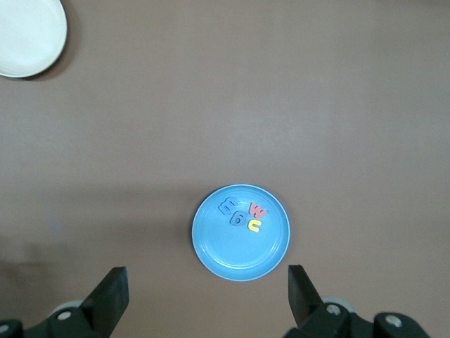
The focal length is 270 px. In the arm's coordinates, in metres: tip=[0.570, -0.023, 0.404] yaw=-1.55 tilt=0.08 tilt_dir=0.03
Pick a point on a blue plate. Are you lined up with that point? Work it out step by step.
Blue plate: at (241, 232)
Spot straight below the gripper: (219, 192)
Offset right in the picture ≈ 0.043 m
Offset up in the picture ≈ -0.087 m
Picture right, in the arm's axes = (cos(yaw), sin(yaw)) = (cos(-1.55), sin(-1.55)) = (0.021, -1.000)
Picture up, in the arm's axes = (-sin(yaw), cos(yaw)) = (1.000, 0.021)
Move = offset right * picture right + offset up * picture up = 0.043 * (0.021, -1.000) + (-0.087) * (1.000, 0.021) = (-0.086, -0.045) m
Target = tip + move = (0.570, -0.023) + (-0.086, -0.045) = (0.484, -0.068) m
Length of the move = sqrt((-0.086)^2 + (-0.045)^2) = 0.097 m
Lined up (within 0.02 m)? 0.097 >= 0.02, so no
